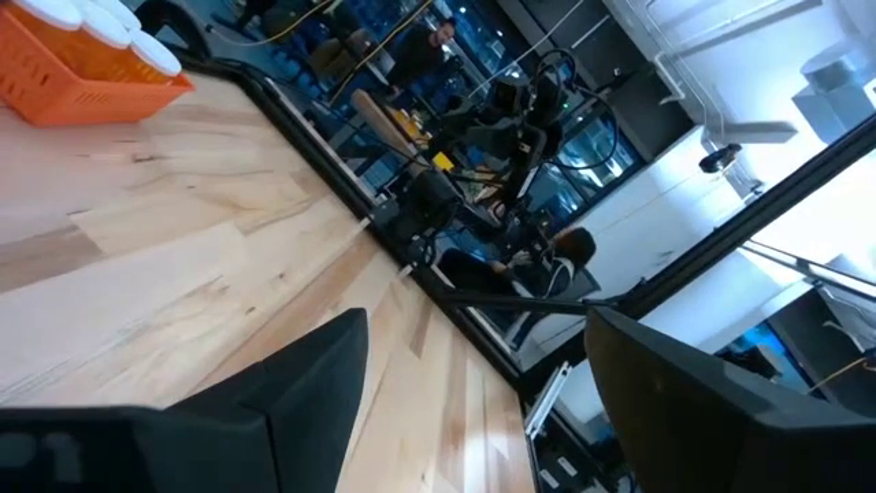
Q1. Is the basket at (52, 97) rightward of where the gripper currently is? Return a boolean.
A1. False

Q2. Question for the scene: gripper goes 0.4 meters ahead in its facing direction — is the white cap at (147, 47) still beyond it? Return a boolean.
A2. False

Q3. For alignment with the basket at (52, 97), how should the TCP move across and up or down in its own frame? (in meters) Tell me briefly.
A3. Move the gripper 0.276 meters left and 0.051 meters up.

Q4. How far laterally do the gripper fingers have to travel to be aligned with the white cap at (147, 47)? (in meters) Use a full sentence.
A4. Seen from the wrist camera, the white cap at (147, 47) is offset from the fingertips by 0.262 meters left.

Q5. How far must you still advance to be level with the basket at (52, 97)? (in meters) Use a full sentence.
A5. For the fingertips to be even with the basket at (52, 97), the arm must advance 0.219 meters.

